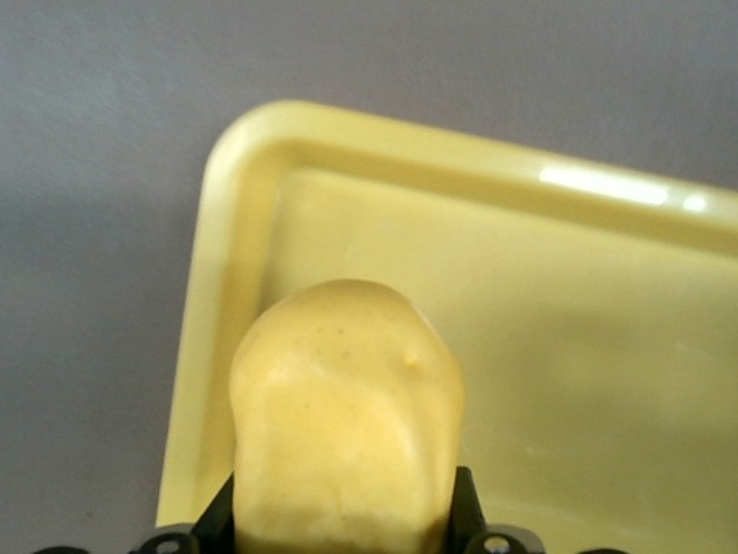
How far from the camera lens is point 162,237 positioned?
26.8 centimetres

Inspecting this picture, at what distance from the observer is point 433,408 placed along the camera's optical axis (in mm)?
121

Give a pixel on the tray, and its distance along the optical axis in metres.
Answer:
(230, 165), 0.238 metres

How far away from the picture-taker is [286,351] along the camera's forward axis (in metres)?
0.118

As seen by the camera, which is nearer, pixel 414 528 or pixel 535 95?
pixel 414 528

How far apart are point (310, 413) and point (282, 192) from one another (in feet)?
0.525

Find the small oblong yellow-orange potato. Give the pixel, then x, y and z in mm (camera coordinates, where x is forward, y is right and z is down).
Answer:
(346, 453), at (113, -4, 35)

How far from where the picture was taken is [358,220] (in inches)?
10.21

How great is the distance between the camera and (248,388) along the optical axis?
4.75 inches

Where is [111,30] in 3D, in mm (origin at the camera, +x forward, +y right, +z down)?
(258, -113, -108)

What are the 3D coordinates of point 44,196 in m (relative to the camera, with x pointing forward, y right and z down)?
(0.270, -0.150, -0.037)

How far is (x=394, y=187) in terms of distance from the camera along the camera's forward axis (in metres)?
0.257

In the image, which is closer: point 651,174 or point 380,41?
point 651,174

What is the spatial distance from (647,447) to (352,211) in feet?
0.579

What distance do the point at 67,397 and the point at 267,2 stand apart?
20.8 cm

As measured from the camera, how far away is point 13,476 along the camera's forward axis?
290mm

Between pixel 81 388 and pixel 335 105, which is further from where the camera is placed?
pixel 81 388

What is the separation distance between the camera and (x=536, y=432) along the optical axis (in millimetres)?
265

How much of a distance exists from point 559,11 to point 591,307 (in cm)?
12.8
